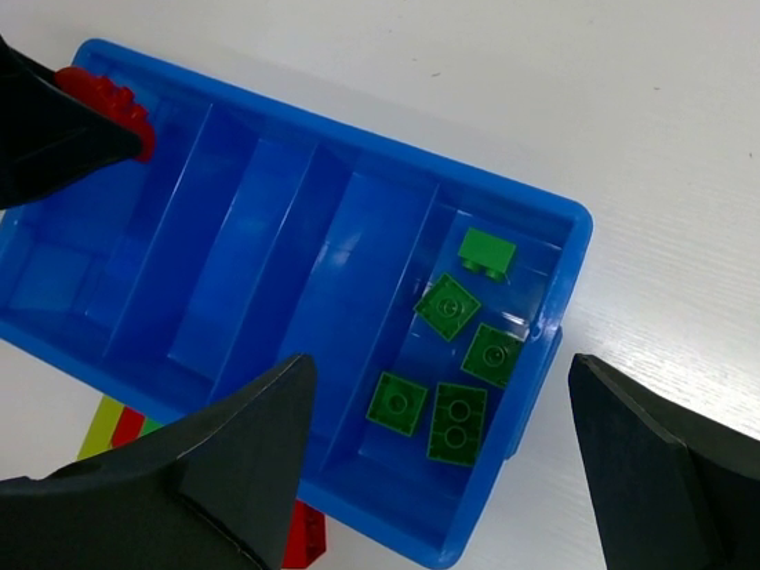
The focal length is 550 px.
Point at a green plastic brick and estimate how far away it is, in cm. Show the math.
Location: (446, 307)
Opposite edges: (430, 290), (465, 323)
Span in pixels = √((465 − 430)² + (323 − 290)²) = 48 px
True span ≈ 3.0 cm
Depth = focal length × true span / span in pixels = 550 × 3.0 / 48 = 34.4 cm
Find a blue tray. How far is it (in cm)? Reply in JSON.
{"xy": [280, 231], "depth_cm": 33.0}
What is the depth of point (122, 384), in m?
0.311
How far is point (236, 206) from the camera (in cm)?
40.2
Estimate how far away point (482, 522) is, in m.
0.346
